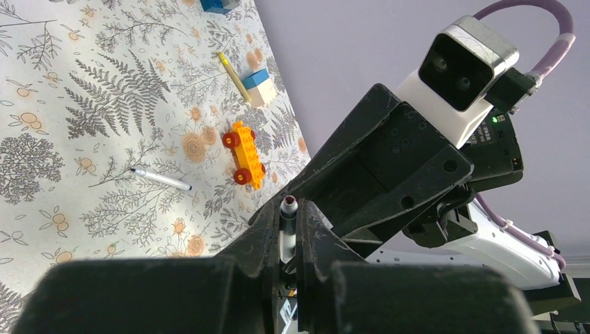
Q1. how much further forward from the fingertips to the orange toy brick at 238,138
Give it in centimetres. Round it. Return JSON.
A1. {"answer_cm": 28}

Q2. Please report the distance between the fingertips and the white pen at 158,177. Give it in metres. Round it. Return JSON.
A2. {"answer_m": 0.28}

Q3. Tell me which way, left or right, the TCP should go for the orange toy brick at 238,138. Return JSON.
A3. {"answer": "left"}

